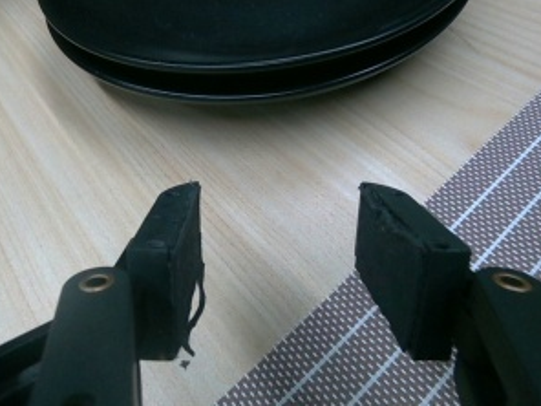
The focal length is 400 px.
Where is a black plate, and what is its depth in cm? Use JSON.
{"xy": [180, 19], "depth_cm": 18.8}
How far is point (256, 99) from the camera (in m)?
0.143
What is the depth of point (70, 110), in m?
0.188
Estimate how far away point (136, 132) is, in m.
0.175
